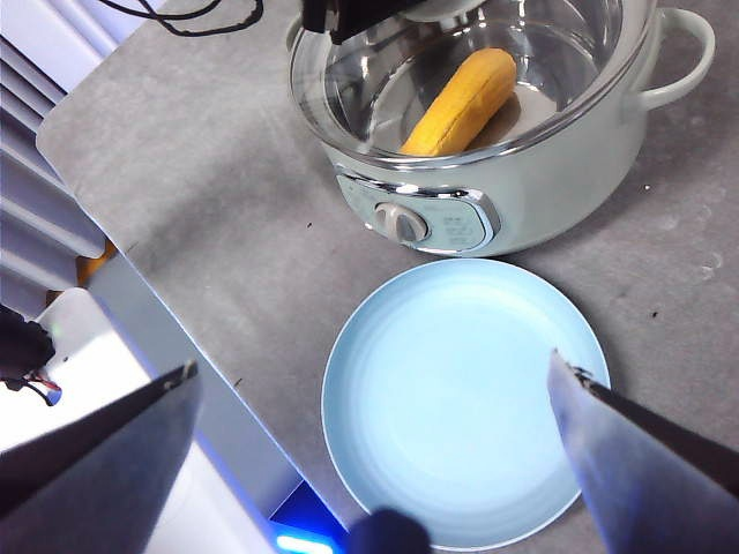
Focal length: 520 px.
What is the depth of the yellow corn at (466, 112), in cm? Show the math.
Actual size: about 4.3 cm
Endpoints: (441, 91), (483, 127)
Size in the image = sqrt((483 - 441)^2 + (127 - 91)^2) = 55 px
Depth = focal length * actual size / size in the image = 520 * 4.3 / 55 = 40.7 cm
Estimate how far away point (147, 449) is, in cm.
10.2
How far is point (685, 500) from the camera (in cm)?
8.4
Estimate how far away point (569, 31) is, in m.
0.415
